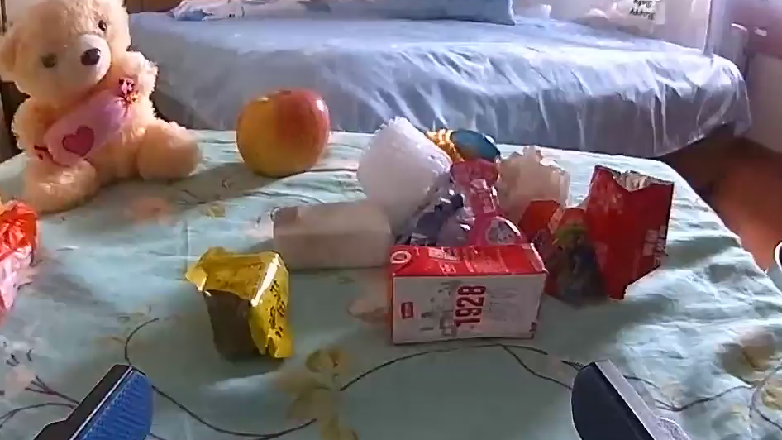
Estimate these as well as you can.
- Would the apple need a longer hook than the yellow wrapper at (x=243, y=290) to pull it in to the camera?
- yes
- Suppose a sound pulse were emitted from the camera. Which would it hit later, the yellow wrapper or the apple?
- the apple
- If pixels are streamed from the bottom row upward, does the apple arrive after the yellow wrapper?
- yes
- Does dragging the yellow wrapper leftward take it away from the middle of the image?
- yes
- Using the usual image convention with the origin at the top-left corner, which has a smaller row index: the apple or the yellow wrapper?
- the apple
